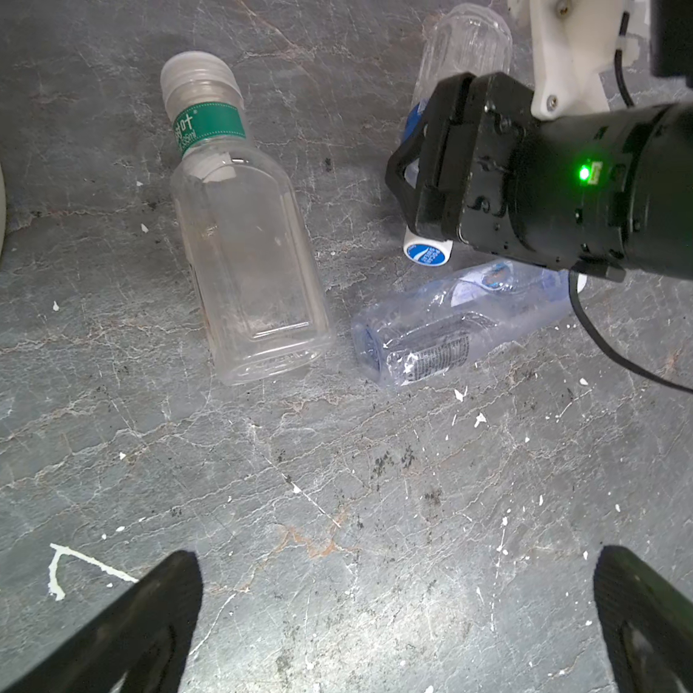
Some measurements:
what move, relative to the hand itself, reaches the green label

0.097 metres to the left / 0.091 metres up / 0.178 metres forward

